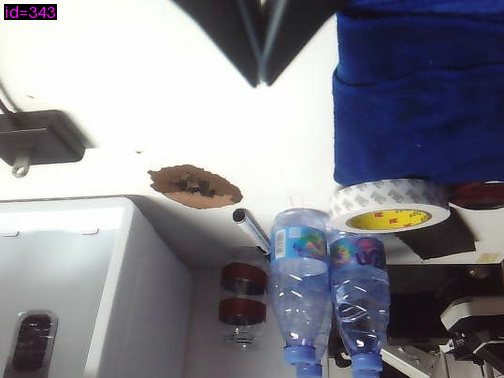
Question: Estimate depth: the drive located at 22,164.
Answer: 14.3 inches

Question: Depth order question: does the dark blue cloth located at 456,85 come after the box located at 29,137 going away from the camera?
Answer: no

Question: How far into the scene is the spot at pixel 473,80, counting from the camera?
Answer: 10.8 inches

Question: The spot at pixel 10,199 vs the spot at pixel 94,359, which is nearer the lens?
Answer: the spot at pixel 94,359

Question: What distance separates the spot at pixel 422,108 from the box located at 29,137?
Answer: 12.0 inches

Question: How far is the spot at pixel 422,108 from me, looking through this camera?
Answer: 11.8 inches

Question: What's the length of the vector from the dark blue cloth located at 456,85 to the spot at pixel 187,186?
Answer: 10.9 inches

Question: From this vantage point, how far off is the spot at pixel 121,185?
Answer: 17.9 inches

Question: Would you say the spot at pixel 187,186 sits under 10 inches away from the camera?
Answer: no

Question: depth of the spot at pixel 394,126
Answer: 12.5 inches

